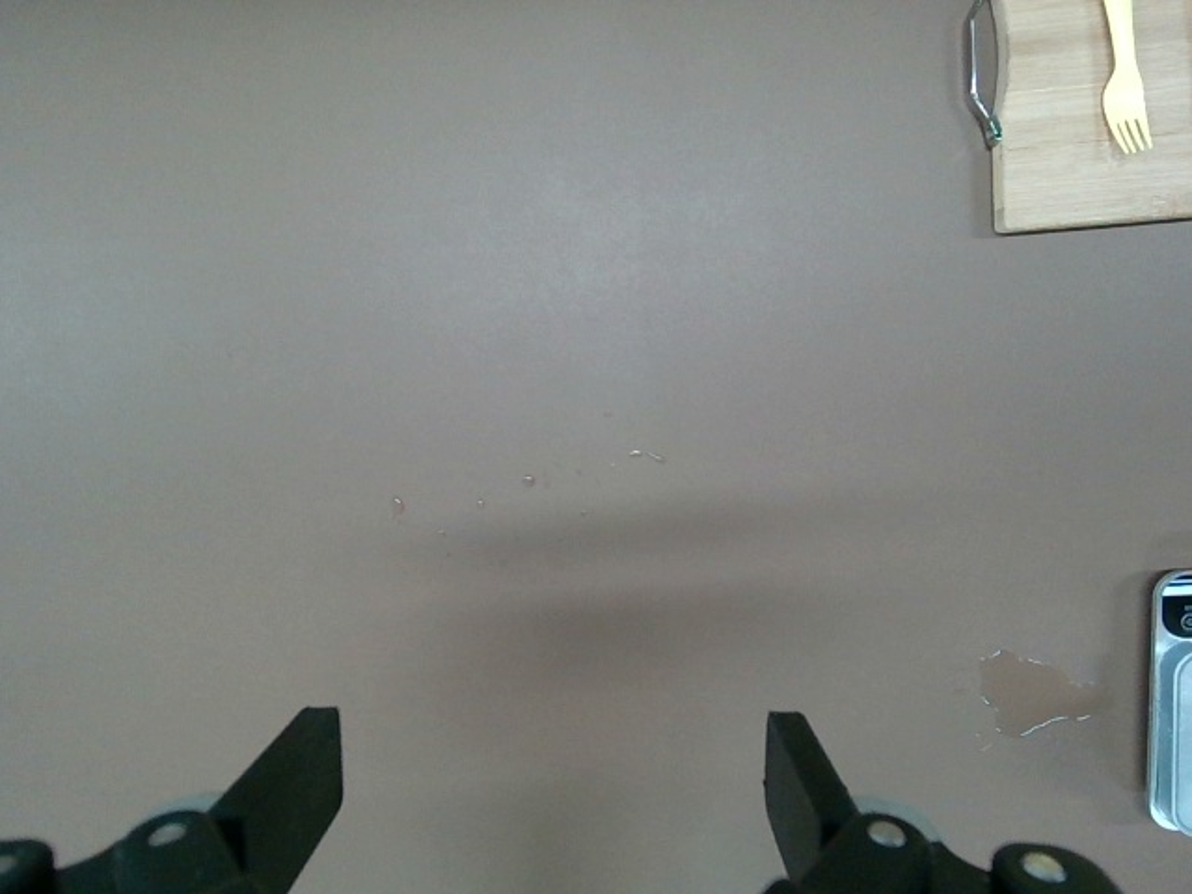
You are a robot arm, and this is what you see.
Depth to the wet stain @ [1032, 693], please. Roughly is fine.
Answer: The wet stain @ [1032, 693] sits about 22 in away.
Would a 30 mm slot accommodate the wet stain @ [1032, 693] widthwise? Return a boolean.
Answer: False
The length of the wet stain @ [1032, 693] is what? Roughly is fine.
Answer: Roughly 3 in.
